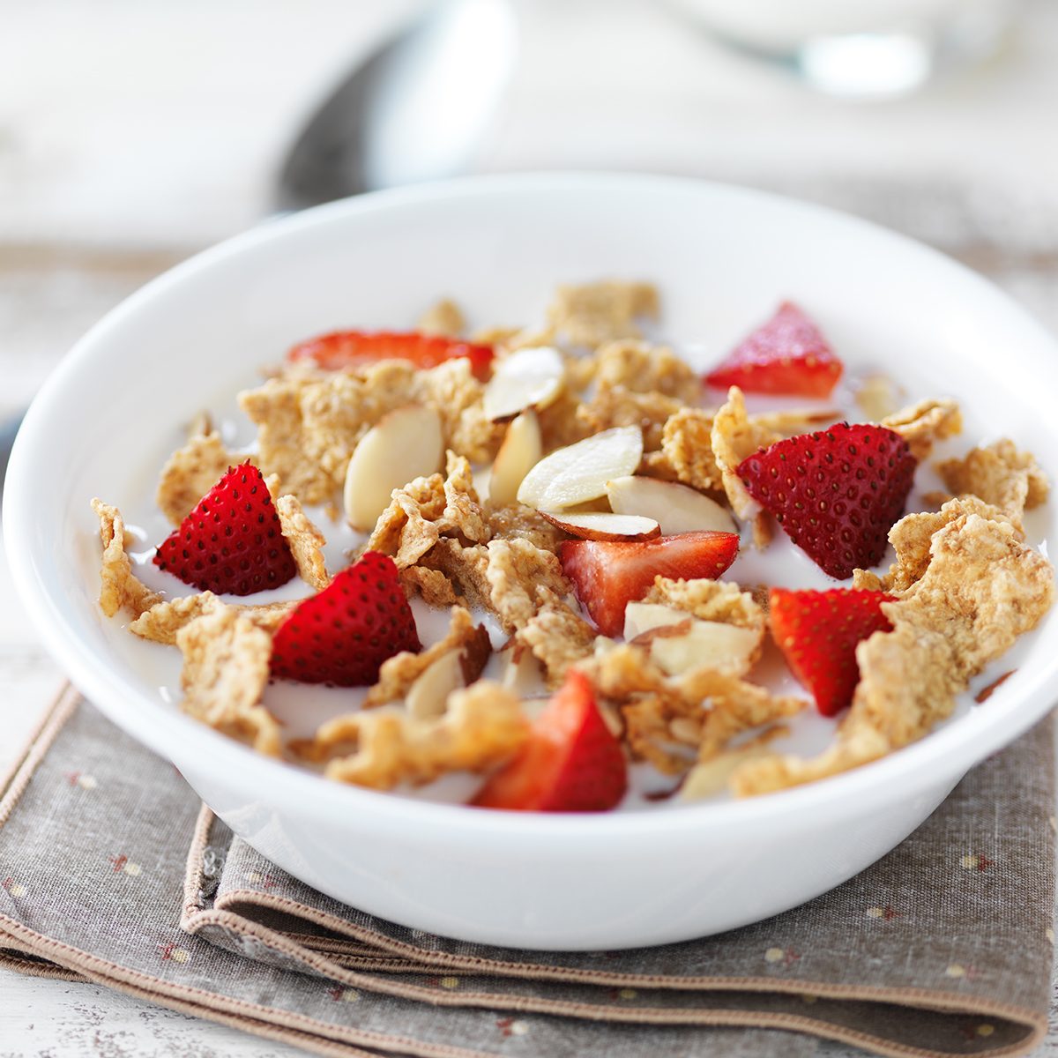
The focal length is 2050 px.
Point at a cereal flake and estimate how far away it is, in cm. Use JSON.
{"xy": [423, 741], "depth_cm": 25.7}
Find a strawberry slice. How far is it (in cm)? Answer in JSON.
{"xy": [391, 348], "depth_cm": 34.8}
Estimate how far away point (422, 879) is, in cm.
26.8
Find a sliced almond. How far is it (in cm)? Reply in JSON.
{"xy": [667, 504], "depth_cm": 30.4}
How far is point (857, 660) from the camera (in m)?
0.276
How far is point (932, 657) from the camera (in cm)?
27.9
